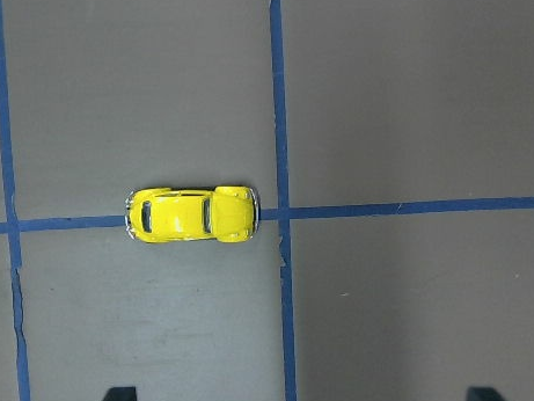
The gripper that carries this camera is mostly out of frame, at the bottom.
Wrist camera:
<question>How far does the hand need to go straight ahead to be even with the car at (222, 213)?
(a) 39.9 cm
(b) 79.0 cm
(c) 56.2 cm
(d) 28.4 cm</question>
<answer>(d)</answer>
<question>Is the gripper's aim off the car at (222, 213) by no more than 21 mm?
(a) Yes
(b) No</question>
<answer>(b)</answer>
